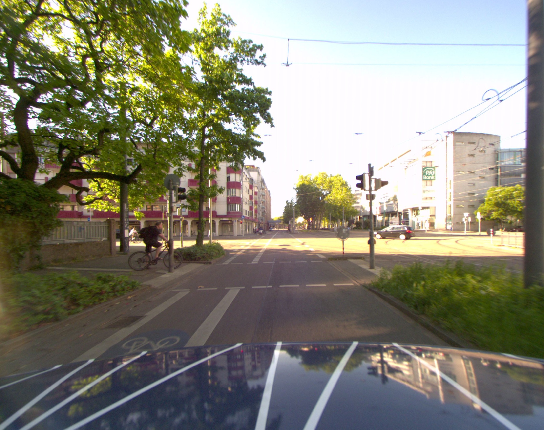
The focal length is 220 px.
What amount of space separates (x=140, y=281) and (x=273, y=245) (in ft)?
41.3

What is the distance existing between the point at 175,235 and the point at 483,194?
74857 mm

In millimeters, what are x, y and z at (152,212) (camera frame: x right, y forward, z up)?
(-20619, 39992, 263)

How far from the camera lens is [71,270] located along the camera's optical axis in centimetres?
841

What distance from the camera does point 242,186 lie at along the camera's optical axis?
43.7 m

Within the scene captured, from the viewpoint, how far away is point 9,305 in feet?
12.3

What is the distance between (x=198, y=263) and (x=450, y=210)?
229 ft

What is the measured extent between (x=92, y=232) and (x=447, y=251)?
19.5 m

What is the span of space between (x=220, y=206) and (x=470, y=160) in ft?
206

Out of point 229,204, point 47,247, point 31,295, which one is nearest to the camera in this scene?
point 31,295

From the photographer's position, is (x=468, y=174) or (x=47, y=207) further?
(x=468, y=174)

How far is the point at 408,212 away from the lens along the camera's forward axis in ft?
237

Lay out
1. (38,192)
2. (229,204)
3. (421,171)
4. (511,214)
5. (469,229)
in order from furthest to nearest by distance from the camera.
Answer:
(421,171) > (469,229) > (511,214) > (229,204) > (38,192)

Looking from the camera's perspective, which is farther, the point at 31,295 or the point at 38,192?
the point at 38,192

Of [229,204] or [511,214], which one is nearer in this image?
[229,204]

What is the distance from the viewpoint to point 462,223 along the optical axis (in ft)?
181

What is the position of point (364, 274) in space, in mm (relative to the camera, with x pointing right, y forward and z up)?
(3104, 7296, -1989)

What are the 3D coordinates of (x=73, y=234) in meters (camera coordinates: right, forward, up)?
(-8.28, 9.69, -0.86)

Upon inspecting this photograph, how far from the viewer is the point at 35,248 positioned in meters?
7.88

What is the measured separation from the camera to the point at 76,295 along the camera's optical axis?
433cm

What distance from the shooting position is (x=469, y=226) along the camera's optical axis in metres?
55.3

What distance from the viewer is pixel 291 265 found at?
9.63m

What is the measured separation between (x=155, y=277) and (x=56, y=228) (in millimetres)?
4213
